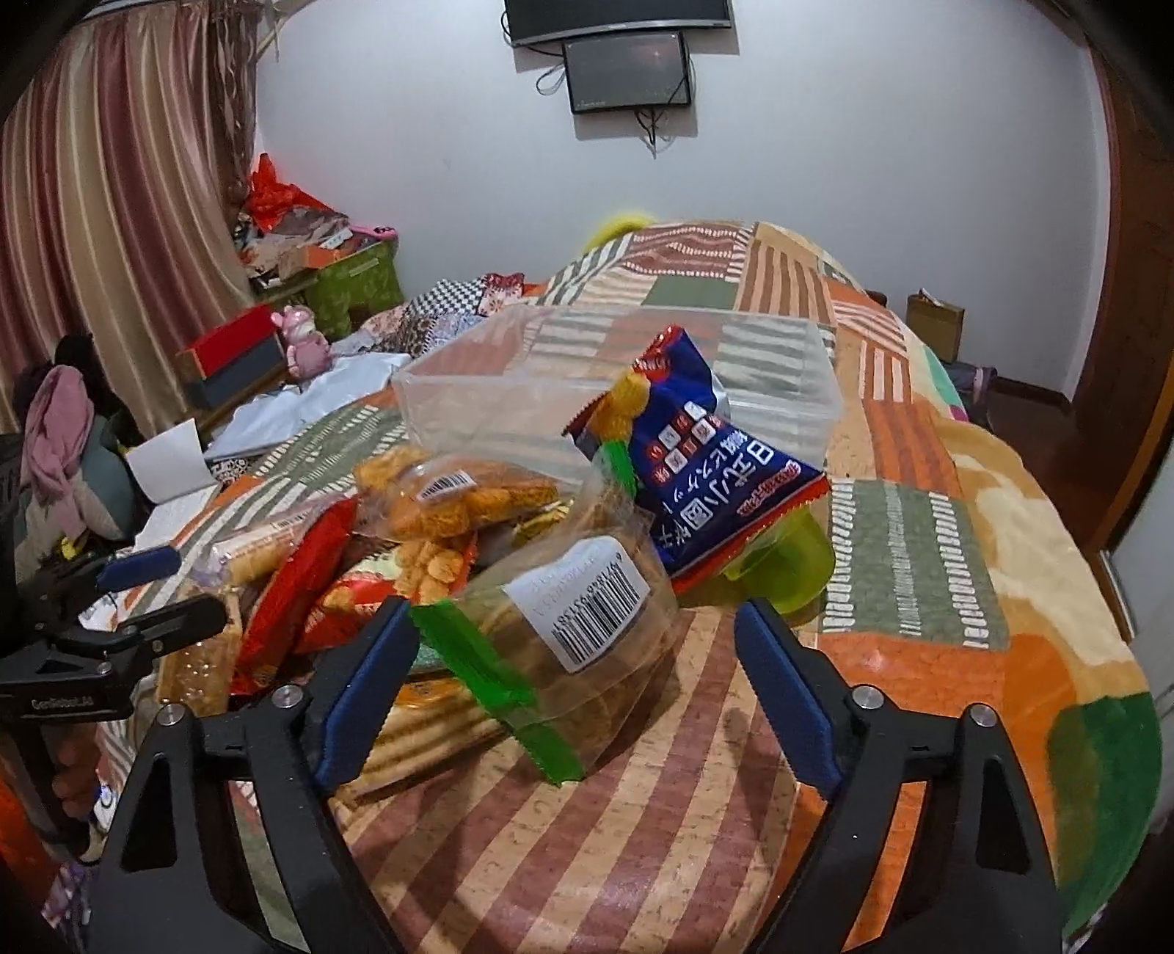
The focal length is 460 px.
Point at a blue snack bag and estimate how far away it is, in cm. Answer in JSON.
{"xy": [711, 485], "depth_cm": 17.1}
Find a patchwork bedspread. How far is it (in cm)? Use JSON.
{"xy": [475, 853], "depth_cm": 9.9}
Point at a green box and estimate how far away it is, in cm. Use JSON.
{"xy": [360, 286], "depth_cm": 146.4}
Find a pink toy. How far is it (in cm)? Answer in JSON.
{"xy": [307, 352], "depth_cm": 95.8}
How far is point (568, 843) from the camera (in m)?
0.10
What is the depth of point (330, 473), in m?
0.33
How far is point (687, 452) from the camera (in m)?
0.17
